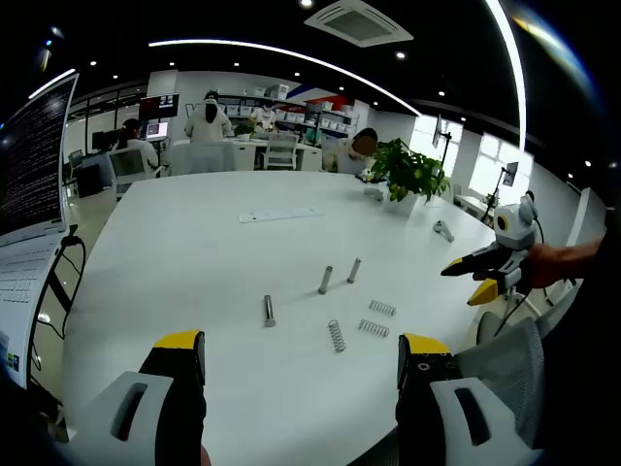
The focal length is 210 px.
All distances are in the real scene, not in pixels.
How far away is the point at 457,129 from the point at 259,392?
6.251 meters

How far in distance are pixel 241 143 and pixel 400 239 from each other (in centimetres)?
277.2

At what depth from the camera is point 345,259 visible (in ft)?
1.602

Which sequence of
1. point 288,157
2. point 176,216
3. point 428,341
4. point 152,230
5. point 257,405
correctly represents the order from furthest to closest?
point 288,157, point 176,216, point 152,230, point 257,405, point 428,341

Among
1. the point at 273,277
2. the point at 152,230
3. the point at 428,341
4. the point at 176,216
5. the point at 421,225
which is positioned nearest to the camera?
the point at 428,341

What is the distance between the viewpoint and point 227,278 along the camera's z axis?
1.204 feet

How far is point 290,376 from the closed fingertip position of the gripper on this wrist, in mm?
165

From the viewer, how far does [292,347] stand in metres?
0.269

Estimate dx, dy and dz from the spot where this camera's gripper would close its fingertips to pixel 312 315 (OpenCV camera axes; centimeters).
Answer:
(1.0, 6.5, 21.3)

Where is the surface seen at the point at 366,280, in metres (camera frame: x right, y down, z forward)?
(0.135, 0.085, 0.432)

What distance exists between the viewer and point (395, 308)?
36.1cm

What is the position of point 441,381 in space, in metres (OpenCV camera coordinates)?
(0.056, 0.057, 0.054)

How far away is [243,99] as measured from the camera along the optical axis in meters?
4.260

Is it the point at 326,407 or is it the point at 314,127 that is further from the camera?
the point at 314,127

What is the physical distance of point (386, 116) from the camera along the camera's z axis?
574.3 centimetres

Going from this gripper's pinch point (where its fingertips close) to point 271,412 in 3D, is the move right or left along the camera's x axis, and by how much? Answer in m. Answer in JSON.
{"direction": "left", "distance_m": 0.044}

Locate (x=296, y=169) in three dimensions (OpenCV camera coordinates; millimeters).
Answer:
(-140, -1185, 3249)

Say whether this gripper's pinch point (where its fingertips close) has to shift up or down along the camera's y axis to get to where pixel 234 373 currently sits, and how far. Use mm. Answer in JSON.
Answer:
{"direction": "down", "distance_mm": 112}

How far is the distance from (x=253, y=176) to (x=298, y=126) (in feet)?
15.750

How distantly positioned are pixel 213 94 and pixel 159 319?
2.635 m

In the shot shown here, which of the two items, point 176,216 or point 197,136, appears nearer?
point 176,216

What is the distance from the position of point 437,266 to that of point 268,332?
20.67 inches

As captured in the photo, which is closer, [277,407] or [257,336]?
[277,407]

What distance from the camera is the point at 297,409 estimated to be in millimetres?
187

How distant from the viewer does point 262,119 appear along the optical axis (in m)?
3.724

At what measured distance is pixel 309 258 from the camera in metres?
0.466

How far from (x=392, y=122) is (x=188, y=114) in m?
6.175
